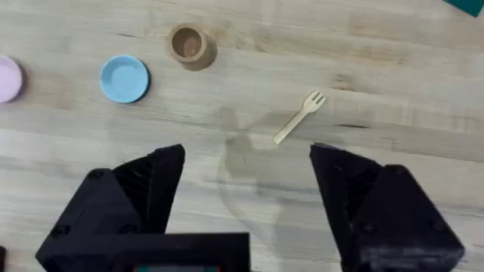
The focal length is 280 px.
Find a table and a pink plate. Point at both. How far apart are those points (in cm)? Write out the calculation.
Table: pixel (423, 98), depth ≈ 46.1 cm
Pink plate: pixel (7, 79), depth ≈ 45.3 cm
Offset across the image ≈ 68.8 cm
Depth offset = 46.1 - 45.3 = 0.8 cm
Distance = √(offset across the image² + depth offset²) = √(68.8² + 0.8²) = 68.8 cm
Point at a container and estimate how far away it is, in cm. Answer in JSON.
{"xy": [187, 45], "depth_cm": 43.3}
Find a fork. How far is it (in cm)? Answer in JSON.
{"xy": [299, 117], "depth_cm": 45.7}
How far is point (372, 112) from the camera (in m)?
0.46
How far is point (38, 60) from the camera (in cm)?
46.0
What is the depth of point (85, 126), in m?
0.46
